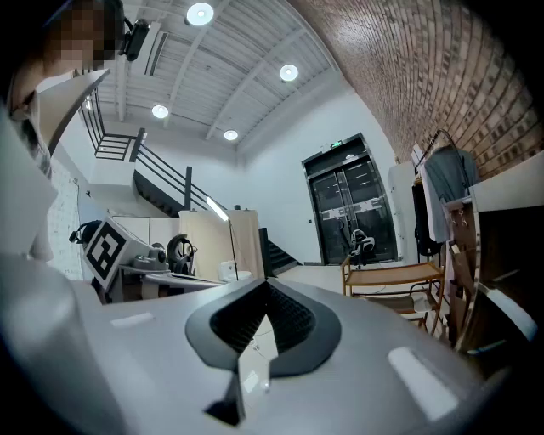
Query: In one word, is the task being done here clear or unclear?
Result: Unclear
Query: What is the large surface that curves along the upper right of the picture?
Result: It is a brick wall.
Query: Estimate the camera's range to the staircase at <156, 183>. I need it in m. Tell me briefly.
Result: Somewhere near 2.91 meters.
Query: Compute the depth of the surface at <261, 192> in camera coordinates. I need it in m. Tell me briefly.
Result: Roughly 5.00 meters from the viewpoint.
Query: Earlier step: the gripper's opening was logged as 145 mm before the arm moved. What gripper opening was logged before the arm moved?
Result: The logged gripper opening was 145 mm.
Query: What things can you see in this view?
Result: Ceiling lights, stairs, glass doors, hanging clothes, a wooden-framed rack, a black-and-white marker, a person
